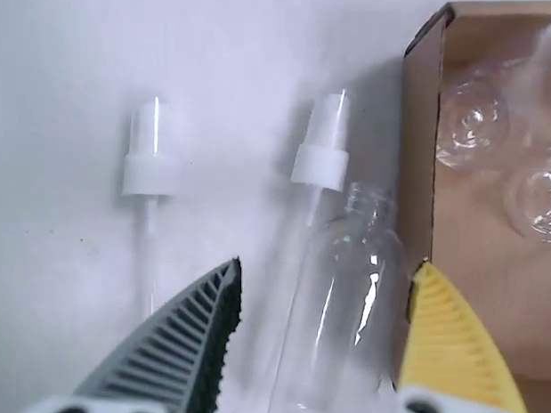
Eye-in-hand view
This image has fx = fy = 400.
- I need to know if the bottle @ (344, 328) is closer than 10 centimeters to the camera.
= no
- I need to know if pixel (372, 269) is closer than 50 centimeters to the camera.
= yes
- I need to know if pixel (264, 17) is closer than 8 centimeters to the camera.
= no
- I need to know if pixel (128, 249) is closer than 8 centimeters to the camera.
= no
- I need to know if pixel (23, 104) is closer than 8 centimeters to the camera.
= no
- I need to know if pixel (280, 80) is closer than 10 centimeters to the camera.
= no
